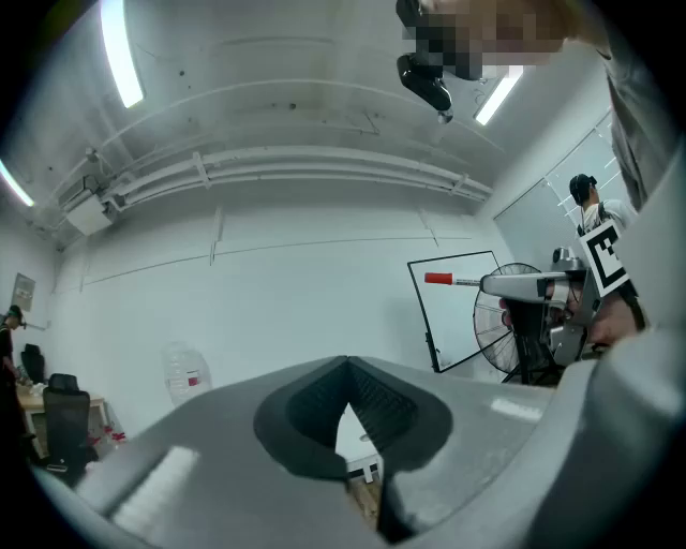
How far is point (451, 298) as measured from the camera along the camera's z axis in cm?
118.1

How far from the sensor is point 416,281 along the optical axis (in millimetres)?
1195

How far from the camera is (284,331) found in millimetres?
1154

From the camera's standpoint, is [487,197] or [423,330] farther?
[487,197]

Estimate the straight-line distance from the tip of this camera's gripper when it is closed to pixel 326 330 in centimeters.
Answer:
118.8

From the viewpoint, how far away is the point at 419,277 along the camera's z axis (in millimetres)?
1209

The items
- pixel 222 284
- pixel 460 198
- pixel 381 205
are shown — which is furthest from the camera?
pixel 460 198

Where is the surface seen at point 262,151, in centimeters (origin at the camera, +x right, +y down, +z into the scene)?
(-66.2, -99.3, 103.1)

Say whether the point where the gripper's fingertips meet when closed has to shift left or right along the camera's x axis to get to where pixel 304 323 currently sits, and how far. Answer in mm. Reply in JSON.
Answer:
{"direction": "left", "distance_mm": 315}

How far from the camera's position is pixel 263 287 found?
1.229 metres

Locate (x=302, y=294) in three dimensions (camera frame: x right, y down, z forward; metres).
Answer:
(-0.339, 0.158, 1.287)

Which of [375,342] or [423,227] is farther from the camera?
[423,227]

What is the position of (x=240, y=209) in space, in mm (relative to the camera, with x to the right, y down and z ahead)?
(-1081, -683, 1451)

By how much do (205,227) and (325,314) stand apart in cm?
145.8

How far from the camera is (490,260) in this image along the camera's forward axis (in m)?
1.394

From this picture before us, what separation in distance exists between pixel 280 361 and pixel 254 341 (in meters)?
0.247

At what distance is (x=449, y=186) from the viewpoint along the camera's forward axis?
1735mm

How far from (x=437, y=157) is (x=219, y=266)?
9.781 ft

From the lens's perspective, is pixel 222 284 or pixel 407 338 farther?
pixel 407 338

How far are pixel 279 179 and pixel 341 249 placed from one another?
119.6 cm

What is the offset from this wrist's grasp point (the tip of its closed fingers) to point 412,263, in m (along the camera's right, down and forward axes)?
(0.537, -0.148, 1.134)

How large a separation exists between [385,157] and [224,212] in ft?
5.609

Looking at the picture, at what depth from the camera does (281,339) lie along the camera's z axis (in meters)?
1.128

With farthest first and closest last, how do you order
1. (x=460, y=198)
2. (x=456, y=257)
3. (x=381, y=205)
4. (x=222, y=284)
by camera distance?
(x=460, y=198) → (x=381, y=205) → (x=456, y=257) → (x=222, y=284)

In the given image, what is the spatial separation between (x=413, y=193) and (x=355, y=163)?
1.188 metres

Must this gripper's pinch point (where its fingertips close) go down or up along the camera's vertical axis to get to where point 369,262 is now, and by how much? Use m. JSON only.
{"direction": "up", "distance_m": 0.176}

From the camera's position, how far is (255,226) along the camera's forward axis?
1.420 meters
